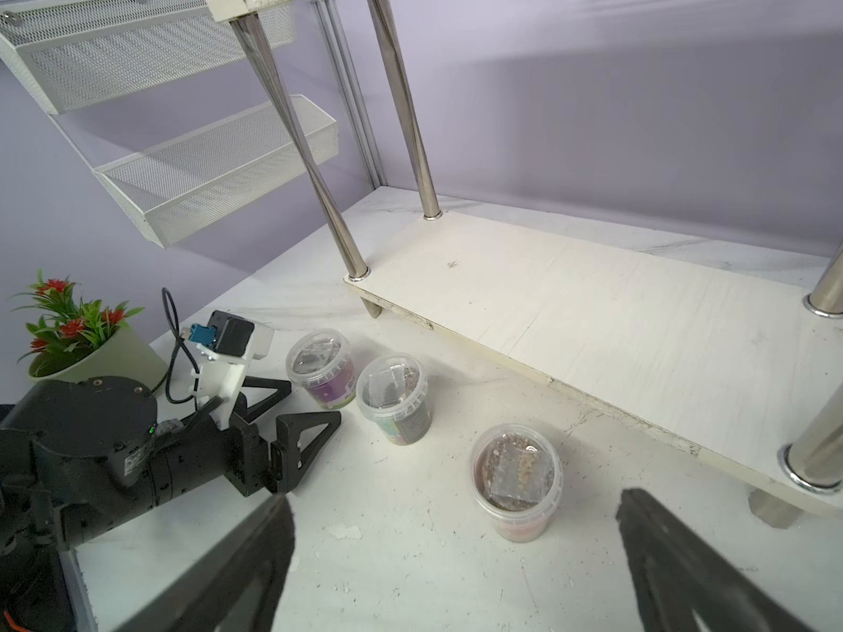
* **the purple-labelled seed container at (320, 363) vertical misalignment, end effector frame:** 13.3 cm down.
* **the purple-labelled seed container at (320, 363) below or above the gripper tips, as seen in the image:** Above.
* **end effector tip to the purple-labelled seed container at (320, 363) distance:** 32.3 cm.
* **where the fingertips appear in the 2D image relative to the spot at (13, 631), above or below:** Above.
